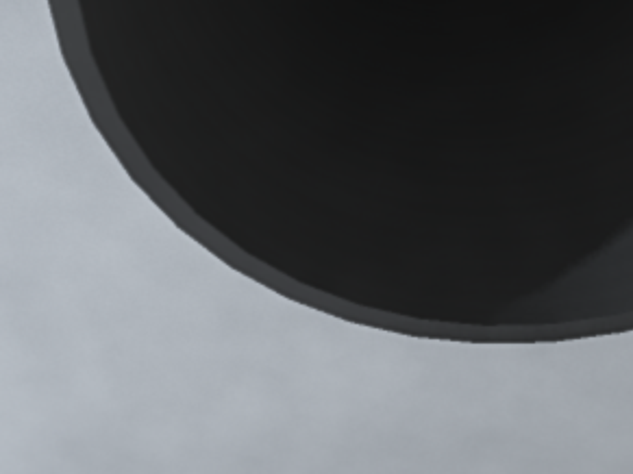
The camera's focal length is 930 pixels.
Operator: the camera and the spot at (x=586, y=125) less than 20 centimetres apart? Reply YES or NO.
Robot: YES
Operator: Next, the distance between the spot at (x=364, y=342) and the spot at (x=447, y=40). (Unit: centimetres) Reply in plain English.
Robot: Straight-line distance, the spot at (x=364, y=342) to the spot at (x=447, y=40): 13.3 centimetres.
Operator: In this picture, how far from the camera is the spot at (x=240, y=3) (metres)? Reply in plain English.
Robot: The z-distance from the camera to the spot at (x=240, y=3) is 0.127 metres.
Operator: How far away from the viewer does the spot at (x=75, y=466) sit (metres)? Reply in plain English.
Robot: Measured from the camera, the spot at (x=75, y=466) is 0.308 metres away.
